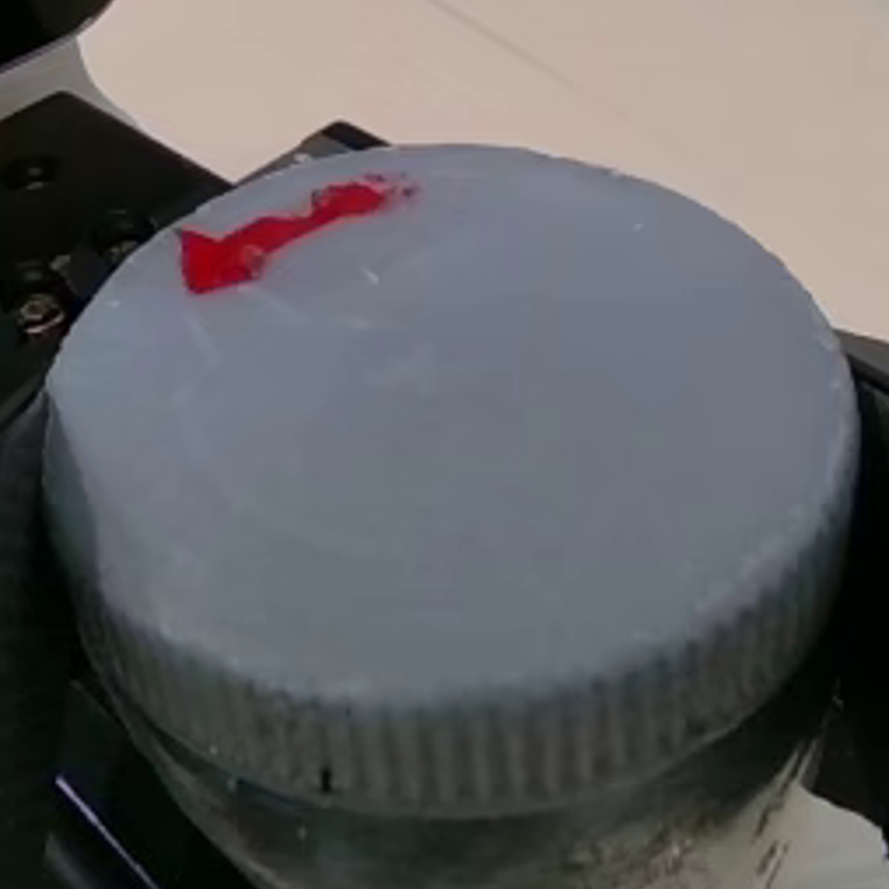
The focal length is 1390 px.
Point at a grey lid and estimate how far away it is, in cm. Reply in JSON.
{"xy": [439, 418], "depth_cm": 7.9}
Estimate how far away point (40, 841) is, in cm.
7.9
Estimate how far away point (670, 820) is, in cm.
7.4
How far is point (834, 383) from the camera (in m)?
0.080
